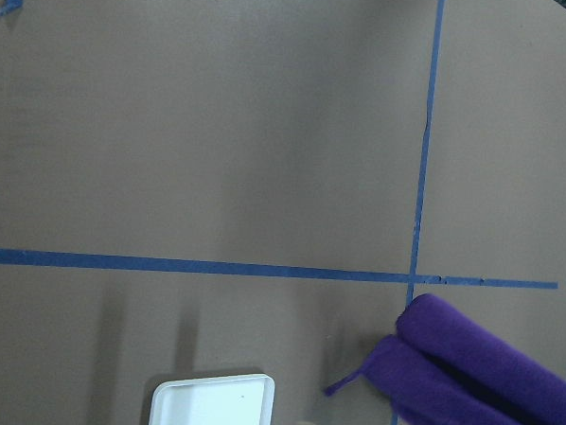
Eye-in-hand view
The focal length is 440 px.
Input: What's the depth of the point at (552,64) in this frame? Use cm. Return JSON.
Output: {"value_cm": 63.6}
Input: What is the distance between the camera and the point at (522,146)? Use cm. Return JSON.
Output: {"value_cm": 60.3}
Input: camera distance: the point at (235,239) less than the point at (345,105)? Return JSON.
Output: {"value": true}
